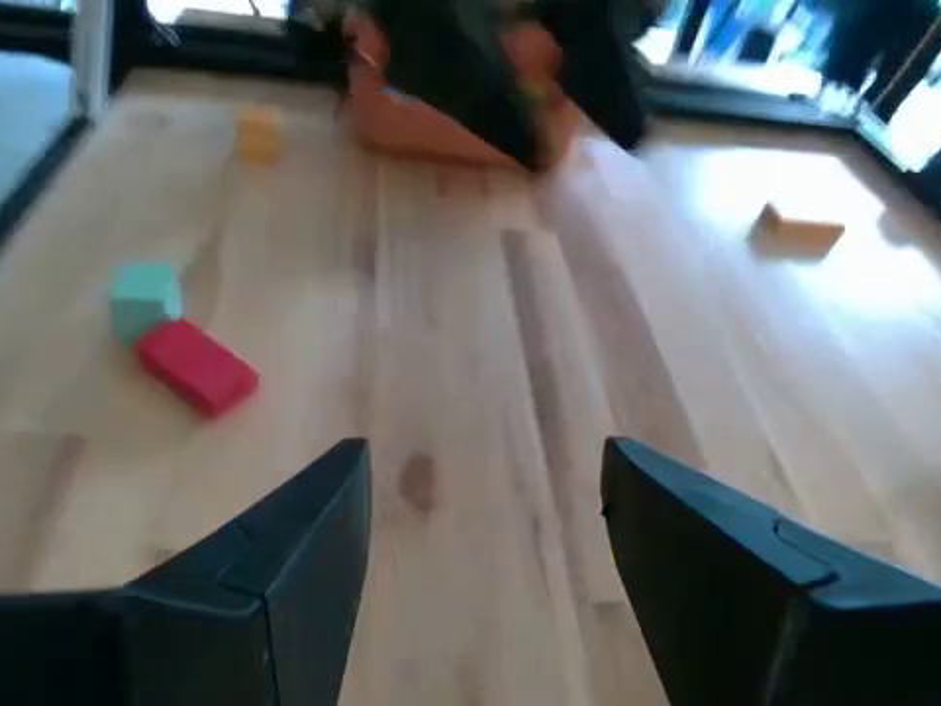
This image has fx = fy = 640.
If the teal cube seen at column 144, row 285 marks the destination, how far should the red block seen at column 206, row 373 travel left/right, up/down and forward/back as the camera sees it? left 3.8 centimeters; up 4.6 centimeters; forward 1.5 centimeters
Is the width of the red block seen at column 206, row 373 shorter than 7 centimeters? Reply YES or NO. YES
